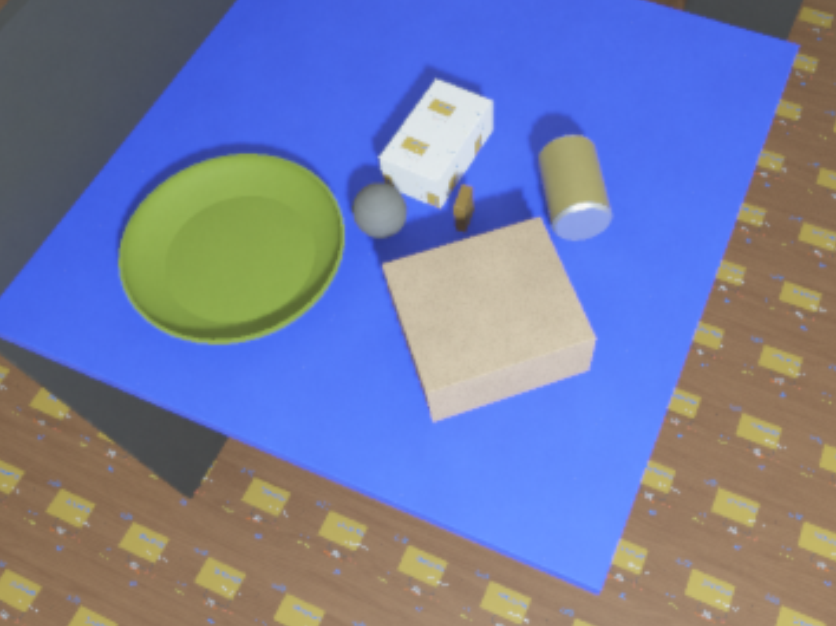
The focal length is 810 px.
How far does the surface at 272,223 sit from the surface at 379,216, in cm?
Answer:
15.3
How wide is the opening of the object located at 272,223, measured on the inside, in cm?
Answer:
25.9
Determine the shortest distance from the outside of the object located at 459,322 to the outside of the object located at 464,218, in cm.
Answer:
6.2
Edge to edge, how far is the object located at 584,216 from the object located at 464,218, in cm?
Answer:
8.7
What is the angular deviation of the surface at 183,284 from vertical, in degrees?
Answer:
89
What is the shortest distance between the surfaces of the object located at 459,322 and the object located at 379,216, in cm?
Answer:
7.4
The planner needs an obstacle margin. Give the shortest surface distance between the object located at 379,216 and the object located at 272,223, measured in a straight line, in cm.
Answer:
1.2
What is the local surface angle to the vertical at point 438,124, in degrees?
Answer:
90
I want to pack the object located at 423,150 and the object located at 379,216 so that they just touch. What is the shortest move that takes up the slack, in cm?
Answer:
2.2
